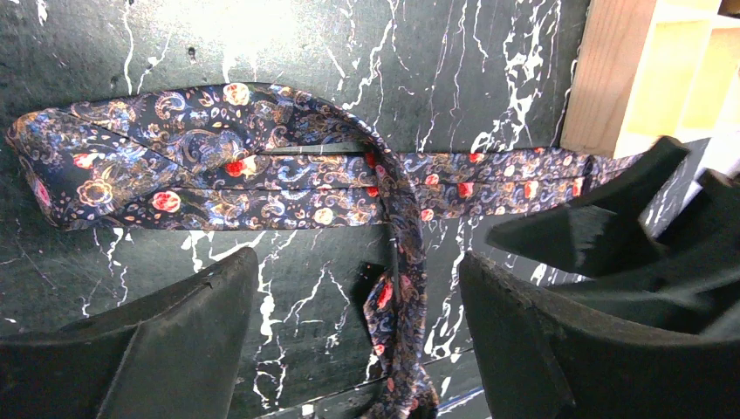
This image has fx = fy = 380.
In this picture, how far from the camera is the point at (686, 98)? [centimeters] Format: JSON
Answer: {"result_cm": 35.1}
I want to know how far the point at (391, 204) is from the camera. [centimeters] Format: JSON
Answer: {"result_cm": 24.6}
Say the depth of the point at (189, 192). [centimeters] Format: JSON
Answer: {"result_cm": 18.4}
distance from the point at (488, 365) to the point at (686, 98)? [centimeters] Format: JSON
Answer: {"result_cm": 38.7}
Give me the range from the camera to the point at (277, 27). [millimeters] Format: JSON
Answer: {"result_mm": 182}
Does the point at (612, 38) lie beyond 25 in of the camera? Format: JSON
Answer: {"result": false}
